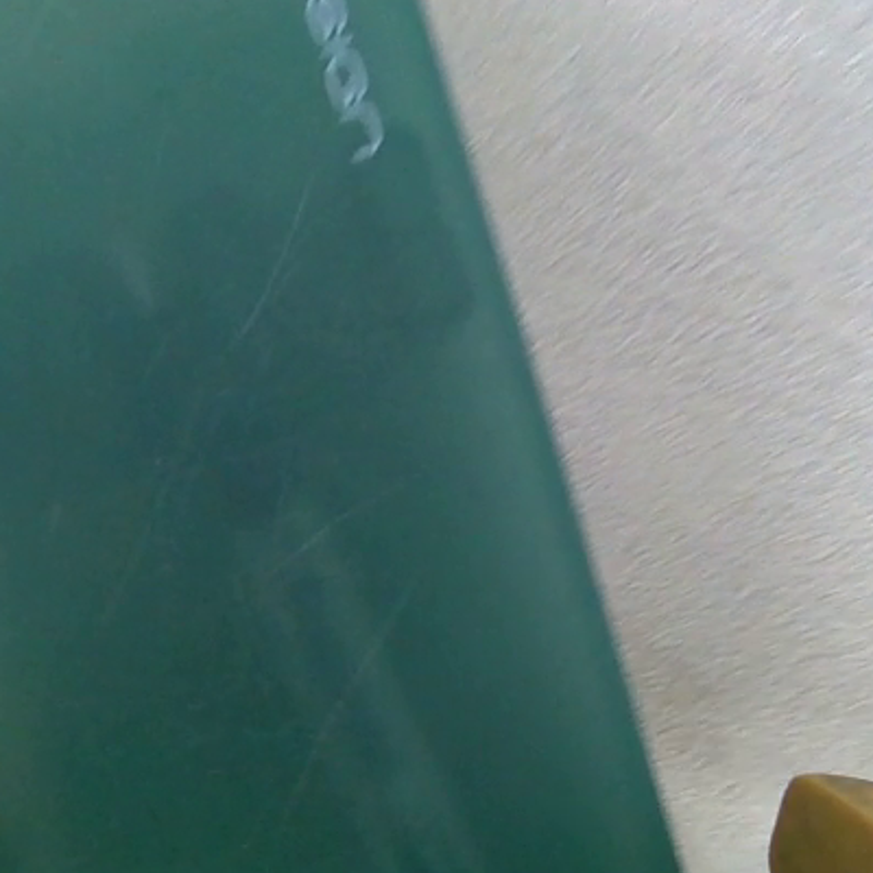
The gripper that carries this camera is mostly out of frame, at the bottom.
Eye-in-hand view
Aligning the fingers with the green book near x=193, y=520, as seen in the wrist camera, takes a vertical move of 26 mm up.
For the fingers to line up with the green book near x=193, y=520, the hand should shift 20 mm to the left.
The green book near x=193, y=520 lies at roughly 104 mm from the camera.
